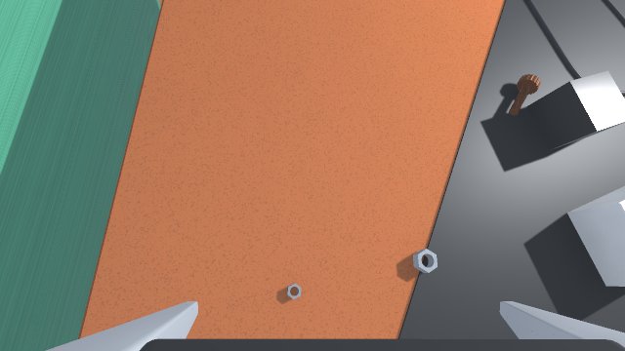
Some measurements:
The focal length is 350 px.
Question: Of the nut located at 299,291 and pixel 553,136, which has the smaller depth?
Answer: The nut located at 299,291

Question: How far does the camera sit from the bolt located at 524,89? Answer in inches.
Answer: About 13.2 inches

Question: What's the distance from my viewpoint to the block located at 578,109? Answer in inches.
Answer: About 11.8 inches

